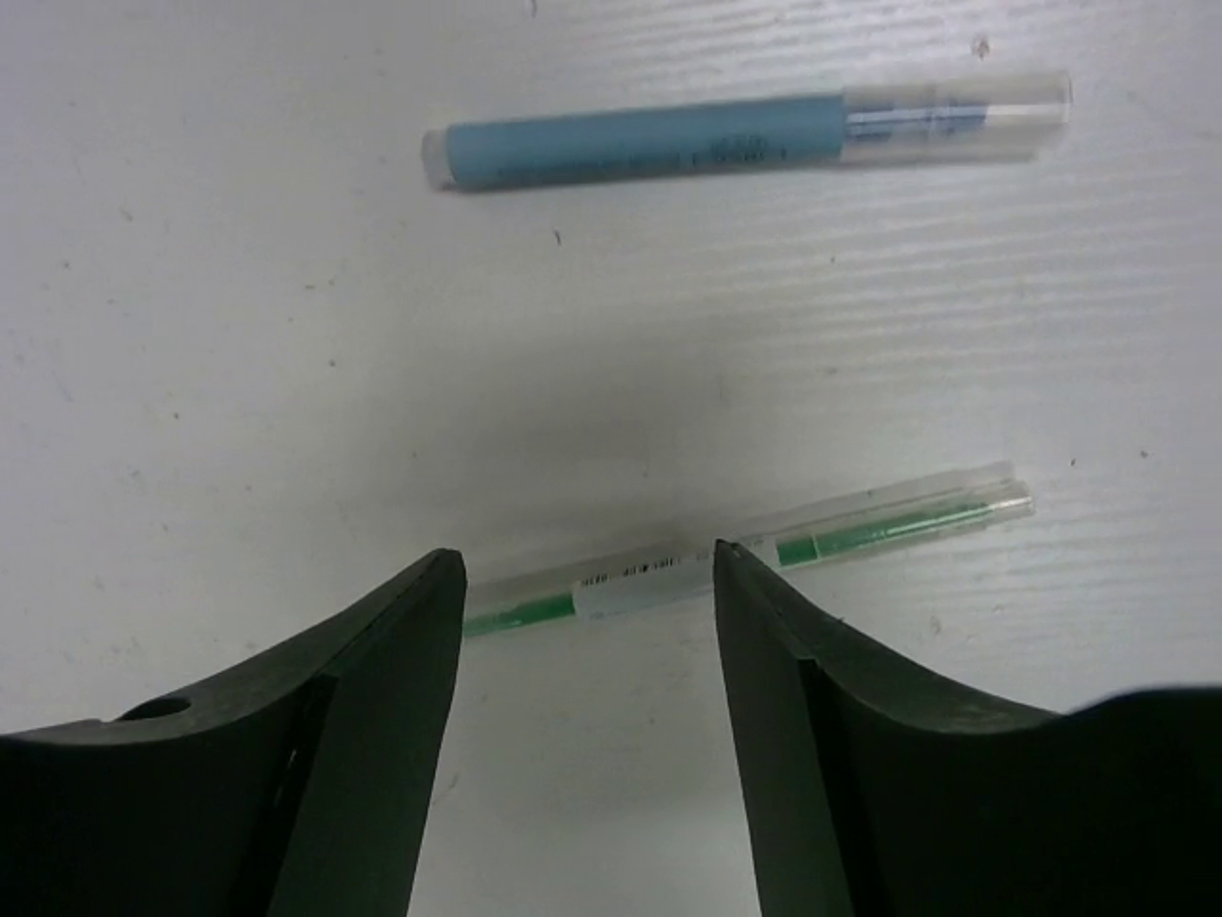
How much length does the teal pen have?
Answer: About 12.6 cm.
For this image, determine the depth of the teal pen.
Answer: About 14.6 cm.
